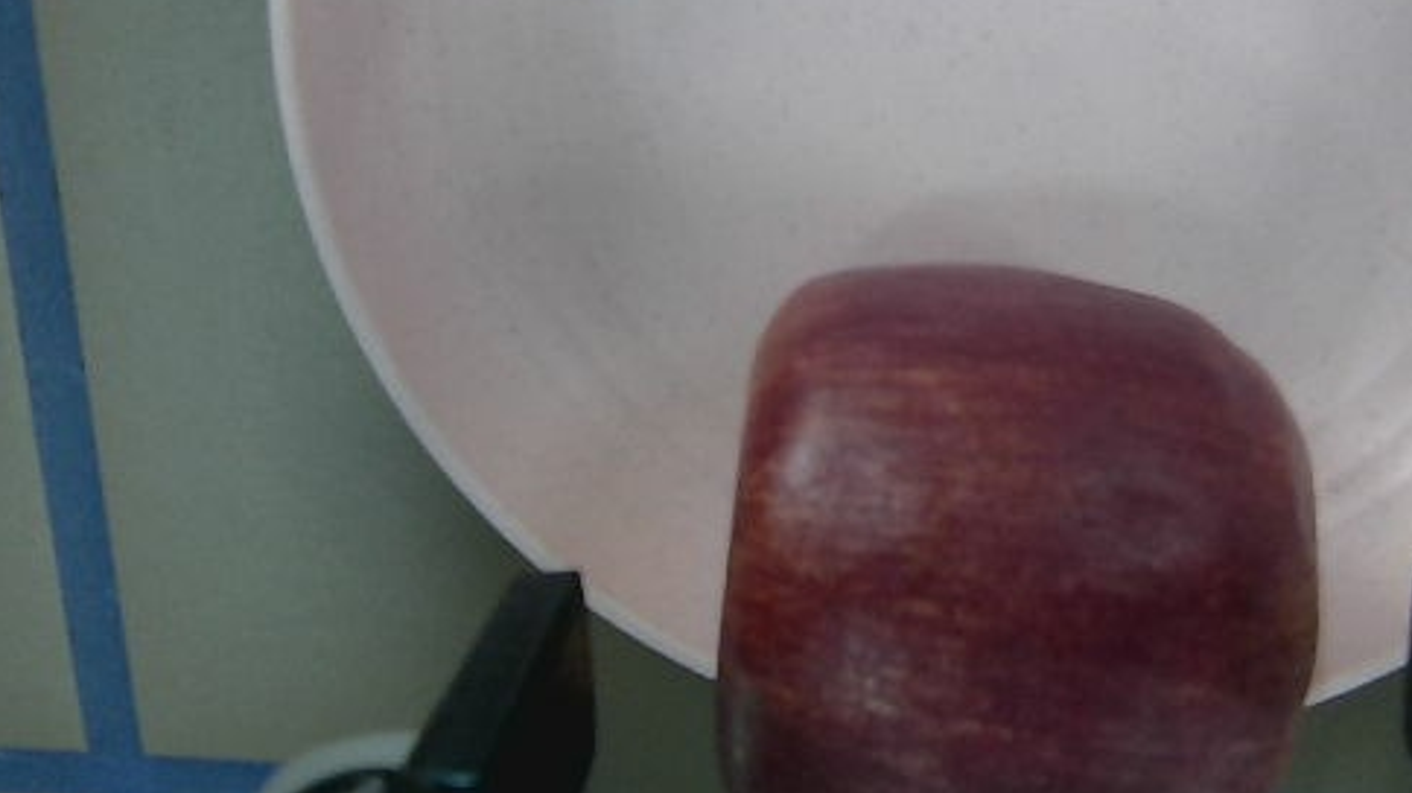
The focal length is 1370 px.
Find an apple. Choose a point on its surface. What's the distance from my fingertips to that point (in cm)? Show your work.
Where the fingertips would meet: at (994, 611), depth ≈ 15.9 cm
Apple: at (1025, 593), depth ≈ 13.7 cm
Ahead = object depth − fingertip depth = 13.7 − 15.9 = -2.2 cm
Right of the fingertips ≈ 0.1 cm
Down from the fingertips ≈ -0.7 cm
Distance = √(ahead² + right² + down²) = √((-2.2)² + 0.1² + (-0.7)²) = 2.3 cm
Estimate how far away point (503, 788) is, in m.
0.12
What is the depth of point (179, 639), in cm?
23.2
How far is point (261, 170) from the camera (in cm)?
20.7
